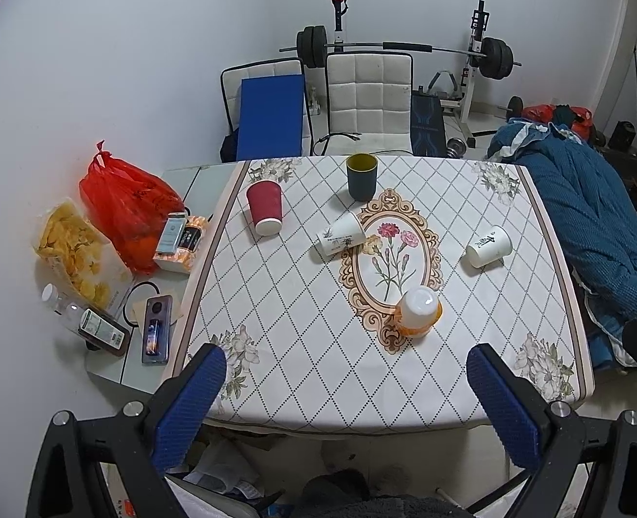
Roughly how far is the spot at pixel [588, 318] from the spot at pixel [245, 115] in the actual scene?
1.84 m
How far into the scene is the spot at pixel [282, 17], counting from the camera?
1.68 m
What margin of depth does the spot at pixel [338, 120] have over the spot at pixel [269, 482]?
0.40 m
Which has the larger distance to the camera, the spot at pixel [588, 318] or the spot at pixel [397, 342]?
the spot at pixel [588, 318]
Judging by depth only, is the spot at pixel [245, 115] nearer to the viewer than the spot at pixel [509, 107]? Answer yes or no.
yes
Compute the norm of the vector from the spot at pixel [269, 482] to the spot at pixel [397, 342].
0.94 m
